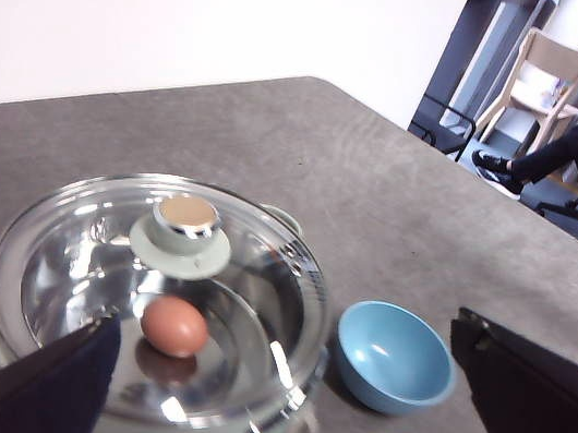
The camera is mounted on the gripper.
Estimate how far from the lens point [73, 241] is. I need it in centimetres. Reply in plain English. Depth: 40 centimeters.
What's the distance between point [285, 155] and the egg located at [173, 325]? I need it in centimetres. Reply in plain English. They're about 51 centimeters apart.
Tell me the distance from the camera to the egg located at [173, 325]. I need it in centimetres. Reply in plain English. 40 centimeters.
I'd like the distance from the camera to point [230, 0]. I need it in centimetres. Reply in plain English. It's 92 centimeters away.
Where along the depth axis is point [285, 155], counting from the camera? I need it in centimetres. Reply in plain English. 86 centimeters or so.
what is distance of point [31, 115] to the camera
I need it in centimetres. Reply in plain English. 73 centimeters, roughly.
